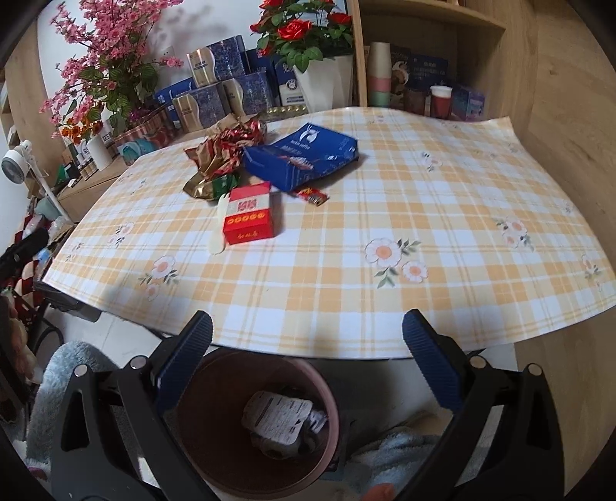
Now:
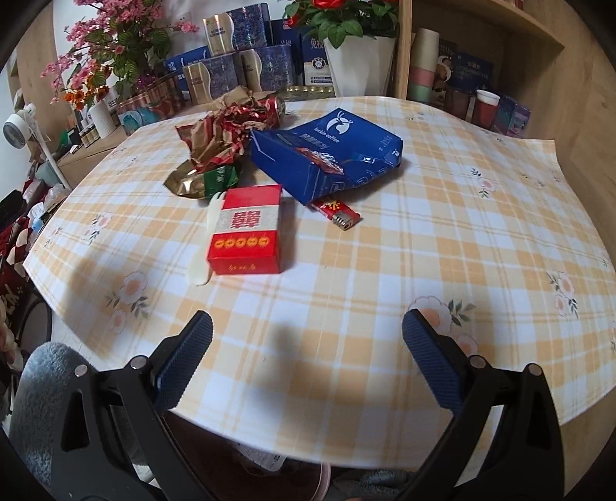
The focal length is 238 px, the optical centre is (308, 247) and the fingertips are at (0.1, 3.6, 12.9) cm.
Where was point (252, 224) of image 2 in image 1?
[251, 207]
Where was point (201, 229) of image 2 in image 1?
[214, 220]
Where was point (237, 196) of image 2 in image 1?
[239, 193]
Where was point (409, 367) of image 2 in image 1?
[370, 283]
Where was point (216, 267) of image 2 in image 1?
[229, 238]
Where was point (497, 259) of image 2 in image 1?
[440, 211]
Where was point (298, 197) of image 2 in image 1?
[282, 188]
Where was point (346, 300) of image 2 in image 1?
[320, 246]
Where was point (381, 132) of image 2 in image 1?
[340, 136]
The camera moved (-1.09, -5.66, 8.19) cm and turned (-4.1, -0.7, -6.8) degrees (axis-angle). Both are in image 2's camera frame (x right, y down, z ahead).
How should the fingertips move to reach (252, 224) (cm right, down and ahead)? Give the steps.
In image 1: (251, 207)
Lens distortion: small
With the camera's turn undone = (251, 207) rotated by (4.1, 0.7, 6.8) degrees = (259, 183)
Disparity in y = 183 − 224 = -41 px
Pixels from centre = 183 − 247 = -64 px
Depth = (focal length × move down − pixels from centre × move ahead) ÷ disparity = (238 × (-5.66) − (-64) × 8.19) ÷ (-41) = (-1347.08 − (-524.16)) ÷ (-41) = -822.92 ÷ (-41) = 20.1 cm
Right of the camera ≈ -4.9 cm
Down from the camera ≈ -2.0 cm
From the fingertips = (right, down, depth) − fingertips = (-4.9, -2.0, 20.1) − (0.1, 3.6, 12.9) = (-5.0, -5.6, 7.2) cm
Would closing now pinch that exact spot? no
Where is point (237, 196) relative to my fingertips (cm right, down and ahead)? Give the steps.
In image 1: (239, 193)
Lens distortion: too large to triangulate
Depth by eye ≈ 21.8 cm
Right of the camera ≈ -6.8 cm
Down from the camera ≈ -4.8 cm
From the fingertips = (right, down, depth) − fingertips = (-6.8, -4.8, 21.8) − (0.1, 3.6, 12.9) = (-6.9, -8.4, 8.9) cm
Would closing now pinch that exact spot? no
